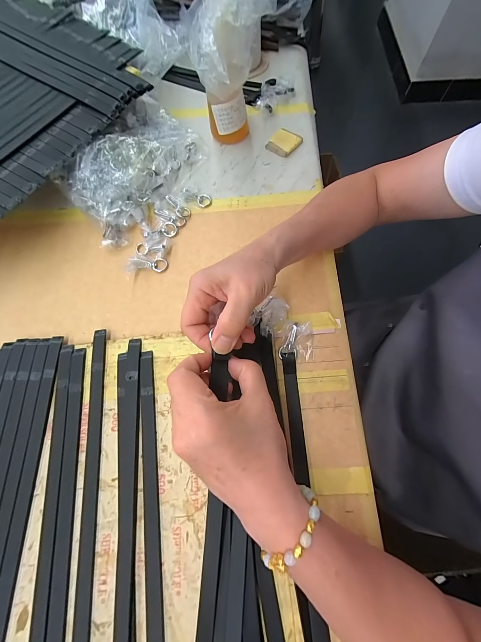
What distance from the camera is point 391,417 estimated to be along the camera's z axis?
0.366 m

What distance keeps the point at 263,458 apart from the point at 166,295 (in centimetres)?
25.6

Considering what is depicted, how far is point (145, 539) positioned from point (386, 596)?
8.77 inches

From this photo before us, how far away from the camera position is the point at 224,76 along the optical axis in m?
0.315

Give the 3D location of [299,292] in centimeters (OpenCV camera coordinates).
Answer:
(8.2, -4.1, 34.4)

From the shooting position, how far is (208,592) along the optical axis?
26.6cm

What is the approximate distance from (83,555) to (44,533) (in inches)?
1.85

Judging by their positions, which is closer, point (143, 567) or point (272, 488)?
point (272, 488)

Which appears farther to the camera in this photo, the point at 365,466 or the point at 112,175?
the point at 112,175

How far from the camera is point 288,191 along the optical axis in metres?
0.394

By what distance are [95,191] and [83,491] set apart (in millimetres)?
382

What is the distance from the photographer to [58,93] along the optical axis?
400 millimetres

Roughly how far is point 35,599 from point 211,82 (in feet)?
2.067

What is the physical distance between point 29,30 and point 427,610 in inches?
35.64

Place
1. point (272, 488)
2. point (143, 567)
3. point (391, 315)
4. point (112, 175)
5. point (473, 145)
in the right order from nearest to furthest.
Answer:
point (272, 488) → point (473, 145) → point (143, 567) → point (112, 175) → point (391, 315)

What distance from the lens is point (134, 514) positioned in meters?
0.292

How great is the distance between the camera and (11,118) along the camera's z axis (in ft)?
1.293

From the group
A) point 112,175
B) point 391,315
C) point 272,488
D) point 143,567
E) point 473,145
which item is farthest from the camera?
point 391,315

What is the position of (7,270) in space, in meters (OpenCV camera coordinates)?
(-0.341, -0.078, 0.399)

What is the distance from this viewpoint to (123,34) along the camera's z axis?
447 millimetres

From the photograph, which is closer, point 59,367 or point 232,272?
point 232,272

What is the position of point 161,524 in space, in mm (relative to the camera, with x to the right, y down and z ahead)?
(-79, 207, 286)

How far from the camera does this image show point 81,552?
288 mm
